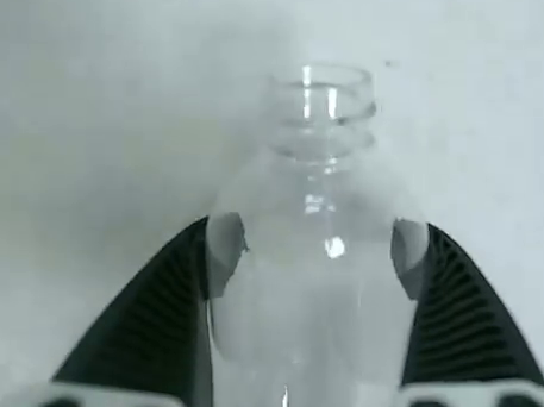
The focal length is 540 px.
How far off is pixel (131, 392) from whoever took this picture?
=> 0.08 meters
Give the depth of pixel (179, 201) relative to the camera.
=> 0.13 meters
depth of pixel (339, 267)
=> 0.13 meters
